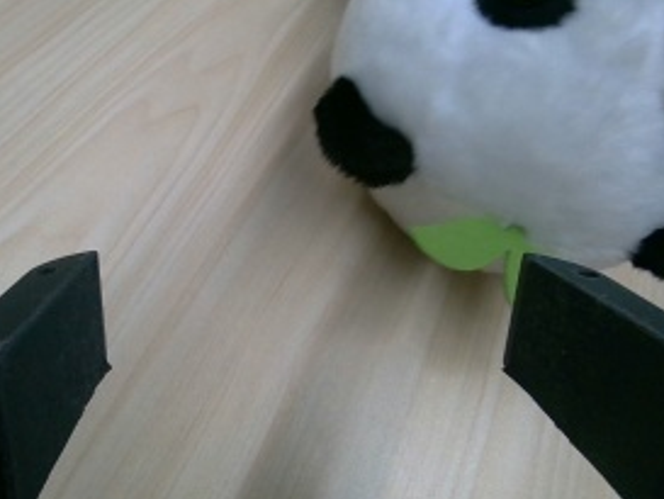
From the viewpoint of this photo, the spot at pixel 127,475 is 15.1 centimeters away.
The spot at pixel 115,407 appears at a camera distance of 16.0 centimeters.
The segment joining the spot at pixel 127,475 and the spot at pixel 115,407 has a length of 2.1 centimeters.
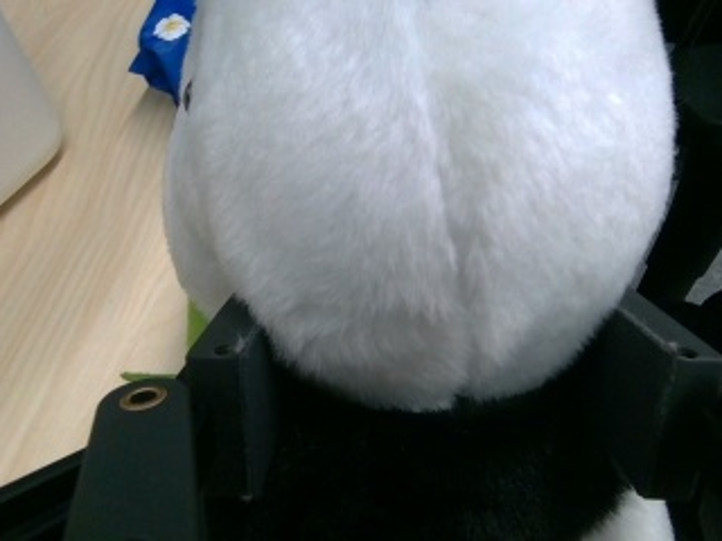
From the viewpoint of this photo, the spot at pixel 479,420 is 8.5 centimeters away.
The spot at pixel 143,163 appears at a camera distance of 32.3 centimeters.
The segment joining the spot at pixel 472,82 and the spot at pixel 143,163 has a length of 30.4 centimeters.
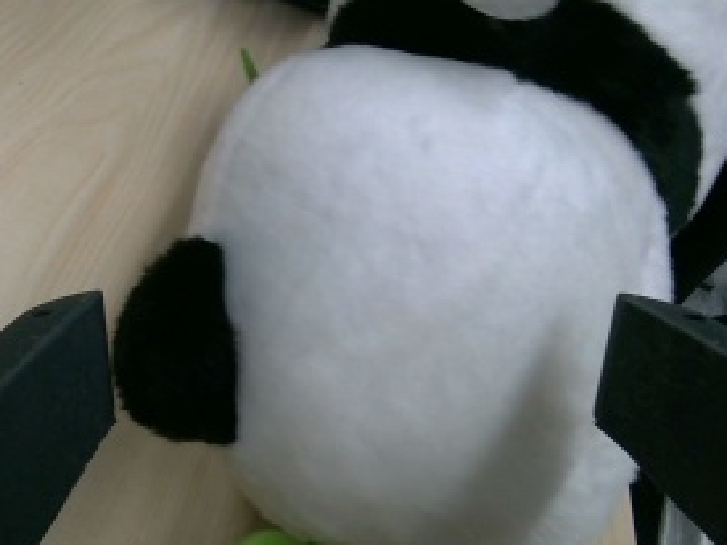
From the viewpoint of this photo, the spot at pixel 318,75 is 13.1 centimeters away.
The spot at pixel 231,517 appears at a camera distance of 16.3 centimeters.
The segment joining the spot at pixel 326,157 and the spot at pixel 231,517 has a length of 10.9 centimeters.
